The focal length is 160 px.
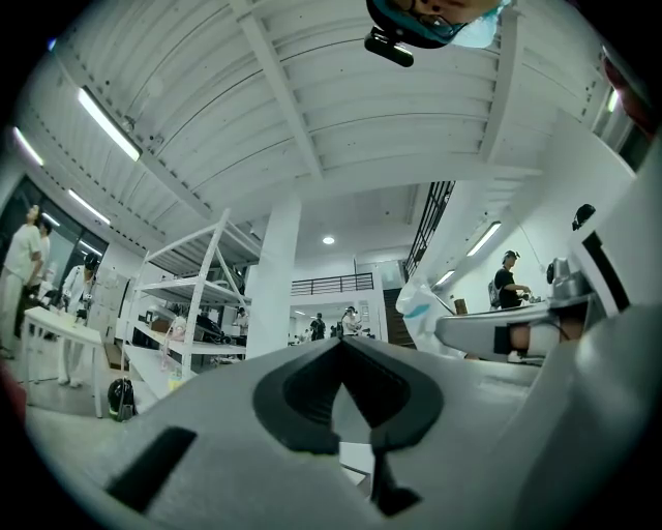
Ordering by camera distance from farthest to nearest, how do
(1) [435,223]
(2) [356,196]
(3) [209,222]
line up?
(2) [356,196] > (1) [435,223] > (3) [209,222]

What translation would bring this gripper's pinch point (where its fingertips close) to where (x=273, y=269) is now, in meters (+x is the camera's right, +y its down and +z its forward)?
(-0.502, 0.002, 1.081)

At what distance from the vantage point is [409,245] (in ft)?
22.791

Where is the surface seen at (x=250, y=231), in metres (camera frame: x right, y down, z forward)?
(-3.181, -1.177, 5.370)

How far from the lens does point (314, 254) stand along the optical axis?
7.869 meters

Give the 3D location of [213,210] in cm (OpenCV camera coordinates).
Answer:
(-193.8, -82.8, 204.0)

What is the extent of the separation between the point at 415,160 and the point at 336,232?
590.9 centimetres

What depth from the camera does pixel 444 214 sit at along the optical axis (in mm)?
2582

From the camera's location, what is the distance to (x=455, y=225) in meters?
2.367

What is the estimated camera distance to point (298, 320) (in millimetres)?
7371

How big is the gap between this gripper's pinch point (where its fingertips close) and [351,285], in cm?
702.7

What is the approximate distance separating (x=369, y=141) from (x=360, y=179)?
0.411m

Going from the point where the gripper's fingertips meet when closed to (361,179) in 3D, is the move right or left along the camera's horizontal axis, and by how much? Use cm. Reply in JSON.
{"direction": "right", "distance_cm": 26.5}

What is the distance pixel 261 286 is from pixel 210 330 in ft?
2.095

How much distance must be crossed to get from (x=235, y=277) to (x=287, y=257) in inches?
18.42

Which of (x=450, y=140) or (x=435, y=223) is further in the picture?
(x=435, y=223)

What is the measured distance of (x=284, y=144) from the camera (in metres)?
1.337

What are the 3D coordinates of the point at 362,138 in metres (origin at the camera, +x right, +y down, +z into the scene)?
(0.266, -1.241, 1.300)

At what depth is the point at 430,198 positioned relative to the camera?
331.3 cm

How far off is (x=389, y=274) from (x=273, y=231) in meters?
6.648

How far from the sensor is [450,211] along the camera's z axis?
235.1 cm

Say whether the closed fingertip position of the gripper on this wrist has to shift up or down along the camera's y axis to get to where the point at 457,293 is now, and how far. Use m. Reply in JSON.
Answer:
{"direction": "down", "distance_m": 0.956}

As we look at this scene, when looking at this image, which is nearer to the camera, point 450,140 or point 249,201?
point 450,140

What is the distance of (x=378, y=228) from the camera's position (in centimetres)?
712.9

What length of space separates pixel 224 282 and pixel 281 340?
0.595m

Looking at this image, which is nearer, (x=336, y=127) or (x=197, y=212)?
(x=336, y=127)

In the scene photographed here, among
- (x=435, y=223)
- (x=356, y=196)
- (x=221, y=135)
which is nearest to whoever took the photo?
(x=221, y=135)
